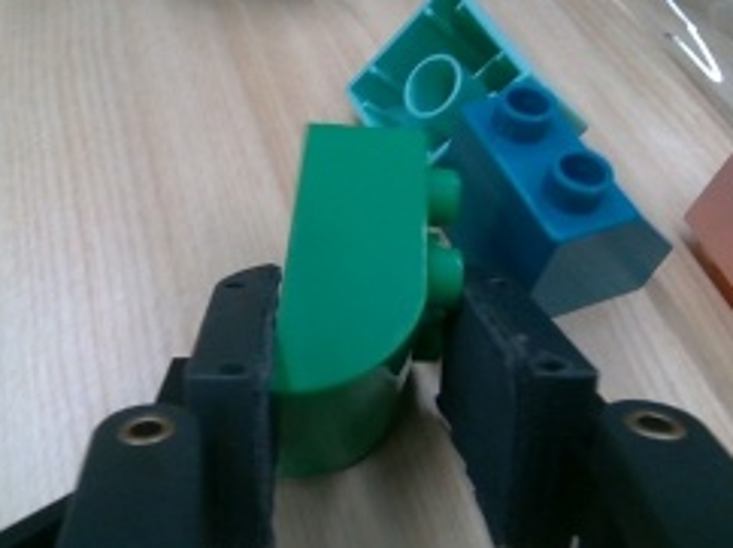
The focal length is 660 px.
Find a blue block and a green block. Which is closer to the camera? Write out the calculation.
Blue block: pixel (552, 207), depth ≈ 10.3 cm
Green block: pixel (355, 286), depth ≈ 8.0 cm
Depths: 8.0 < 10.3
Closer to the camera: green block
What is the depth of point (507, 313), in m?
0.079
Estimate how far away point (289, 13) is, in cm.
17.5
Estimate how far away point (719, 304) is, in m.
0.127
